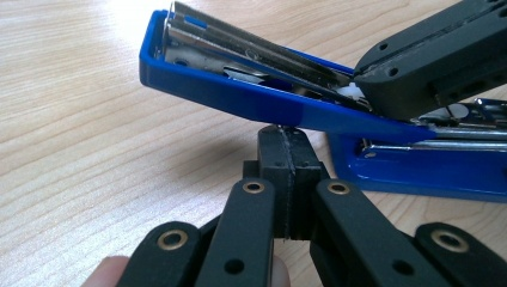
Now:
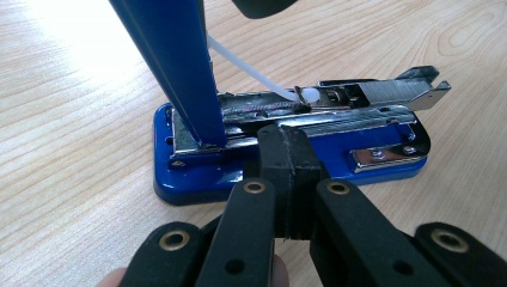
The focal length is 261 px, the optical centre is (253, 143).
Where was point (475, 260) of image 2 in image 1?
on the gripper
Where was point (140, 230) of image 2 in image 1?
hidden
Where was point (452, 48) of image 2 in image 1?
out of view
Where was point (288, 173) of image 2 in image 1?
on the gripper
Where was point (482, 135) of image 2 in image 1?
out of view
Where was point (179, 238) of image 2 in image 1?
on the gripper
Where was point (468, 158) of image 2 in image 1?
out of view
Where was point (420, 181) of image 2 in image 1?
out of view
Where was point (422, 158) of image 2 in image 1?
out of view
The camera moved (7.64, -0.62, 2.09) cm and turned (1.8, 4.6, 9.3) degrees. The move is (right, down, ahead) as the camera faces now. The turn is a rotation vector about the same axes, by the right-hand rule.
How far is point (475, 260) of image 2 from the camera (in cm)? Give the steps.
Match in image 1: it moves with the camera, so can't triangulate
Depth by eye ≈ 4.2 cm
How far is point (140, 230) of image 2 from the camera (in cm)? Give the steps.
Match in image 1: hidden, so can't triangulate
Depth by eye ≈ 10.1 cm
